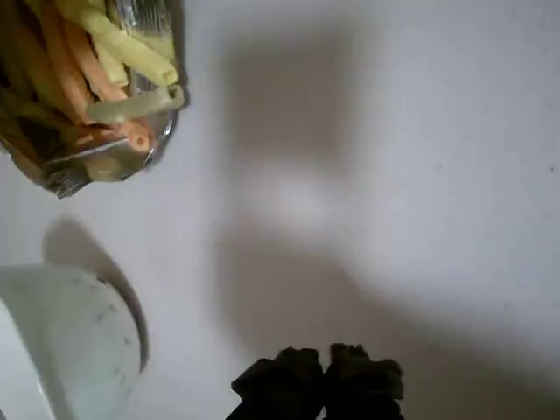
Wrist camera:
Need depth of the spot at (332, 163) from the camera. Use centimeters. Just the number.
13.8

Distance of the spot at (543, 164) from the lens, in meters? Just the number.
0.104

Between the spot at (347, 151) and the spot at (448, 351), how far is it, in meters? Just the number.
0.065

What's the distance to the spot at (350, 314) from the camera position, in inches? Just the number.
5.8

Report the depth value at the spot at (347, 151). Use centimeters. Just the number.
13.4

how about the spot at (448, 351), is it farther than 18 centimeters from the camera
no

